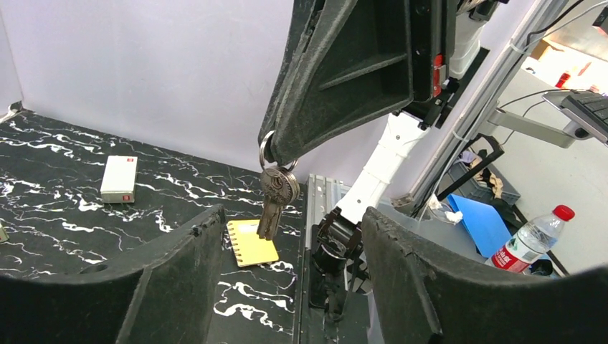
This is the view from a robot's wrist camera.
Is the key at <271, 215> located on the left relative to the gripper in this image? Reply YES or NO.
YES.
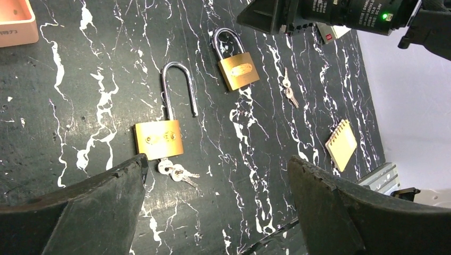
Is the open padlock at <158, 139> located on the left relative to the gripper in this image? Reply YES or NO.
YES.
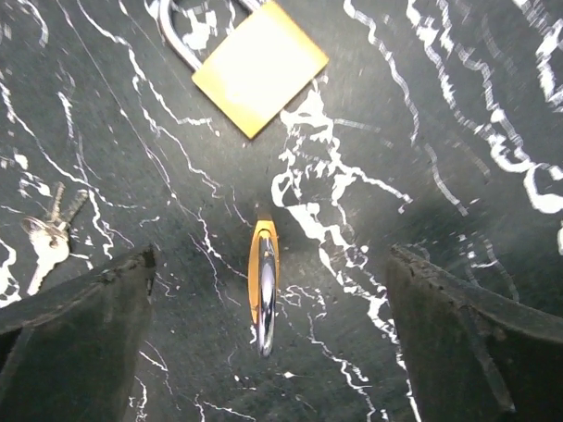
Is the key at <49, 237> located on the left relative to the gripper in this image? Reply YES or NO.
YES.
